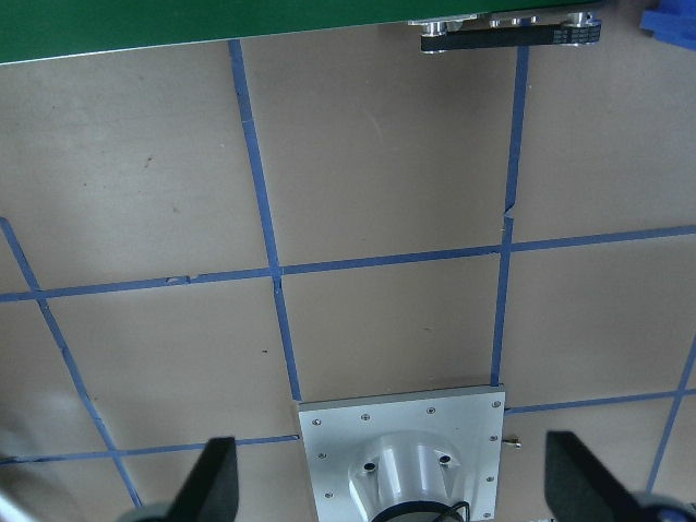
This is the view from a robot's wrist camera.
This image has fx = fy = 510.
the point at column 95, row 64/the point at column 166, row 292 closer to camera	the point at column 95, row 64
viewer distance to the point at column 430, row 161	46.7cm
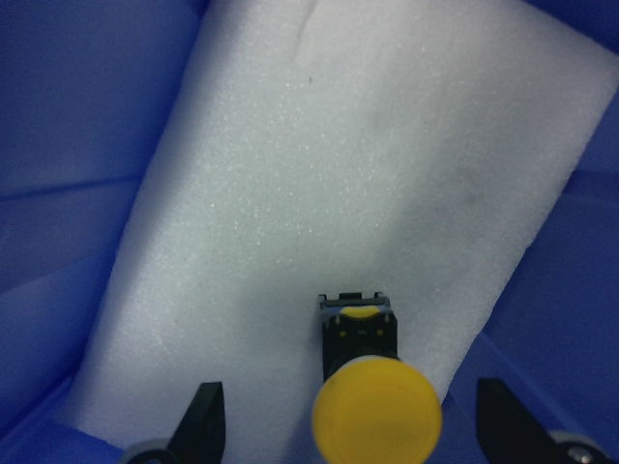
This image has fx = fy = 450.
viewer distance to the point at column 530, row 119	19.2cm
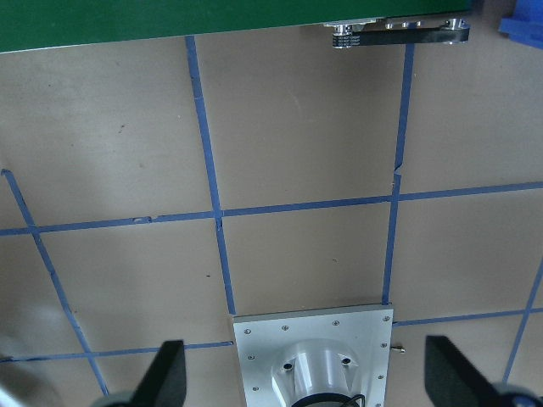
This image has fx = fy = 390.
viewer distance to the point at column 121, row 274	56.7cm
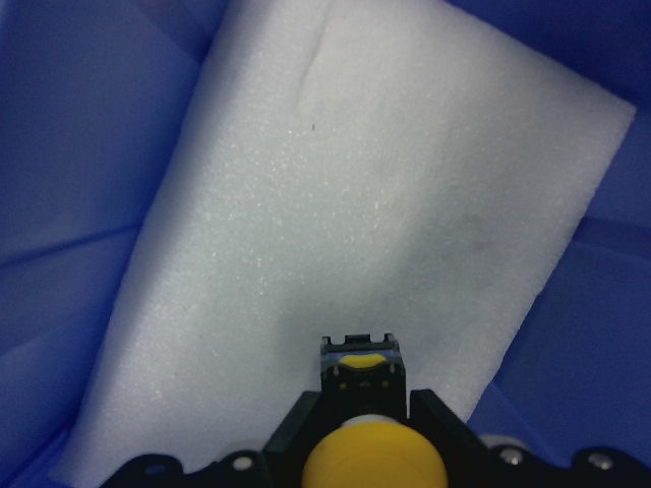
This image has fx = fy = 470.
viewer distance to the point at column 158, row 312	20.1cm
